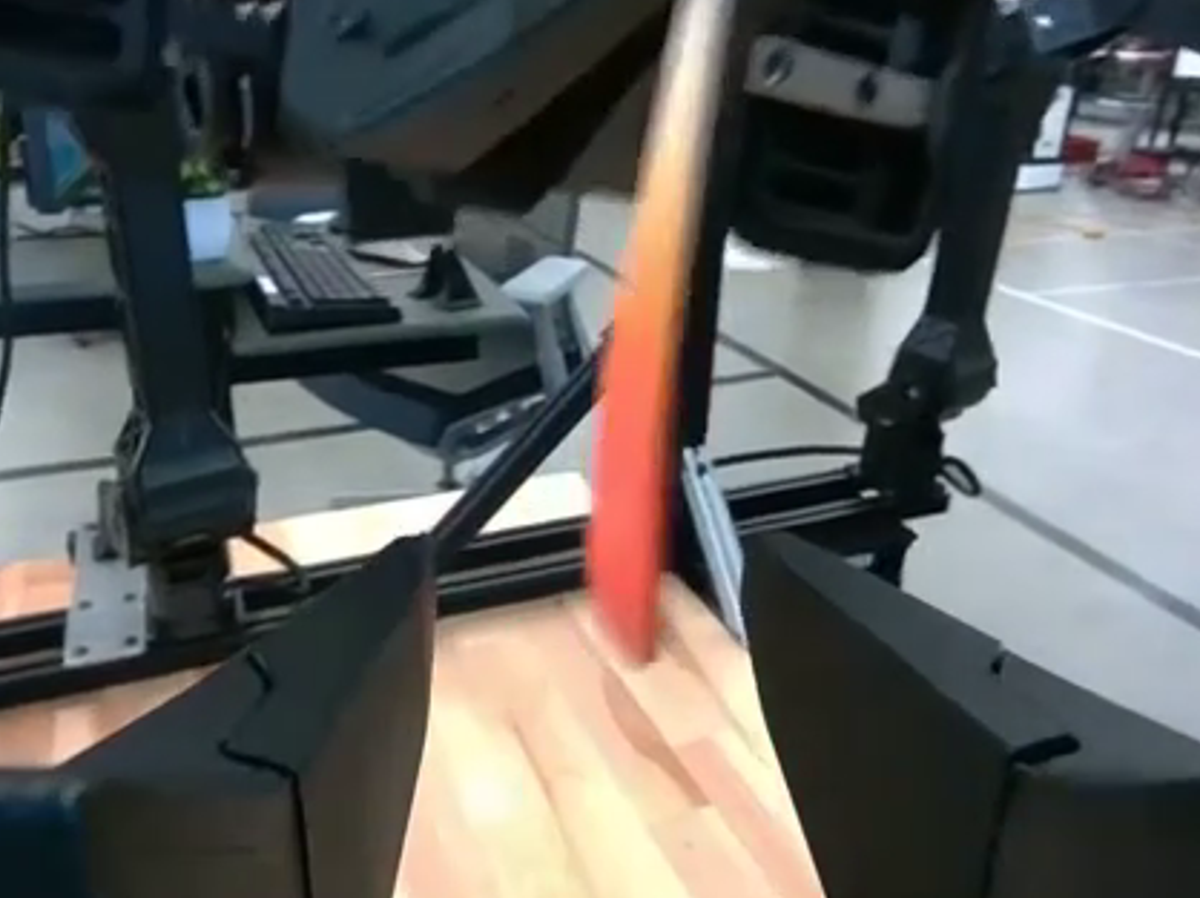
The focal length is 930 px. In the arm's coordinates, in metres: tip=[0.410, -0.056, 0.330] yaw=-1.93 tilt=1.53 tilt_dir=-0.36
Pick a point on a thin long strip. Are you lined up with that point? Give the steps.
Thin long strip: at (635, 431)
Where the gripper would land if lowered straight down: (593, 569)
Gap right in the image ≈ 0.003 m
Gap up in the image ≈ -0.005 m (measured parallel to the ground, though from here the point appears above the landing spot)
Image right, in the arm's axes = (cos(yaw), sin(yaw)) = (cos(-1.93), sin(-1.93)) = (-0.352, -0.936)
Image up, in the arm's axes = (-sin(yaw), cos(yaw)) = (0.936, -0.352)
Move = gap right × image right + gap up × image up = 0.003 × (-0.352, -0.936) + (-0.005) × (0.936, -0.352) = (-0.006, -0.001) m
Target = tip + move = (0.410, -0.056) + (-0.006, -0.001) = (0.404, -0.057) m
Distance to move = √((-0.006)² + (-0.001)²) = 0.006 m
Lined up (within 0.02 m)? 0.006 < 0.02, so yes
